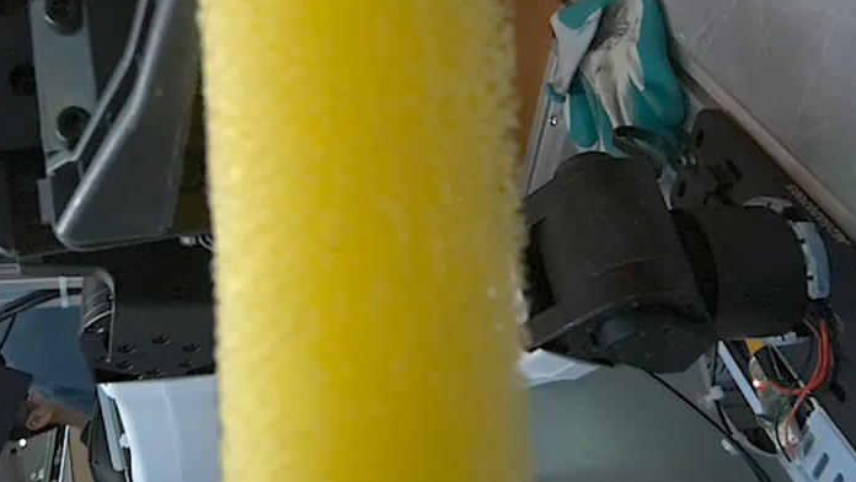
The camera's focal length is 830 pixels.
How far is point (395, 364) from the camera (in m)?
0.069
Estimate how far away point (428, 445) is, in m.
0.069
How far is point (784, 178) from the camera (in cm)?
43.4
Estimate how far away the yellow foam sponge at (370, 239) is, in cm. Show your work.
Actual span ≈ 2.6 cm
Edge pixels: (217, 247), (519, 232)
Span in pixels = √((519 - 217)² + (247 - 232)²) = 302 px
Distance from the camera = focal length × actual span / span in pixels = 830 × 2.6 / 302 = 7.1 cm
